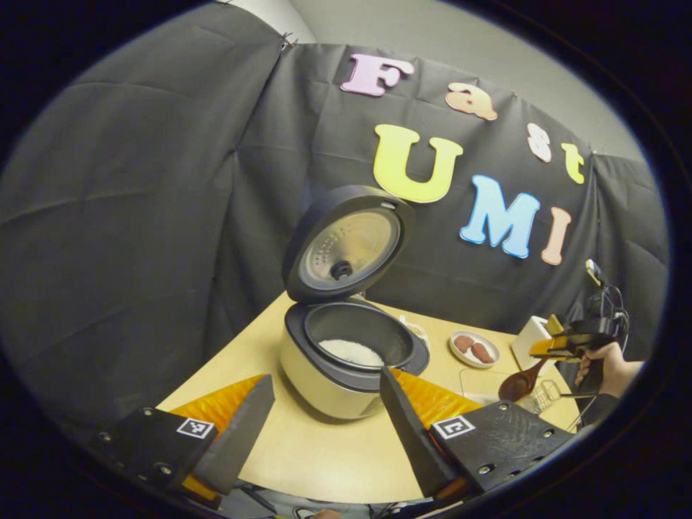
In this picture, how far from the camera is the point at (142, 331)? 519 mm
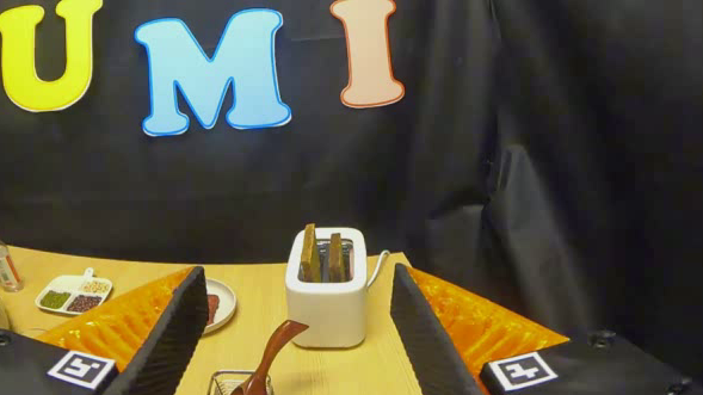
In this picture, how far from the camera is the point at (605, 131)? 656 mm
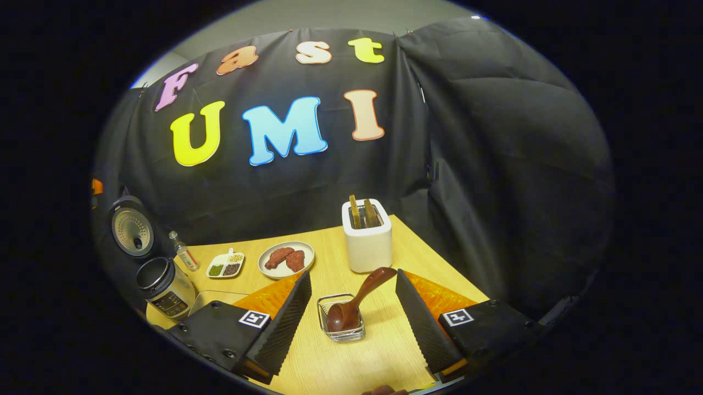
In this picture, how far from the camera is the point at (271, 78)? 550 mm
